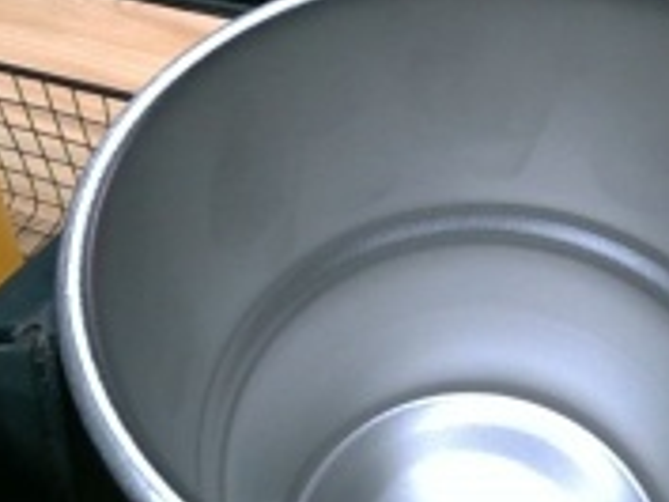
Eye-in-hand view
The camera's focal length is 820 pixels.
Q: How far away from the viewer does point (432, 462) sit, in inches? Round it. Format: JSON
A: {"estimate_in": 5}
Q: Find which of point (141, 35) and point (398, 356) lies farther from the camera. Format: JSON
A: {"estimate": "point (141, 35)"}
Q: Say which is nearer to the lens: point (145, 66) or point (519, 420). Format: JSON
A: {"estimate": "point (519, 420)"}
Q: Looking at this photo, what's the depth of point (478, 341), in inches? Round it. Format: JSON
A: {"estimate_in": 5}
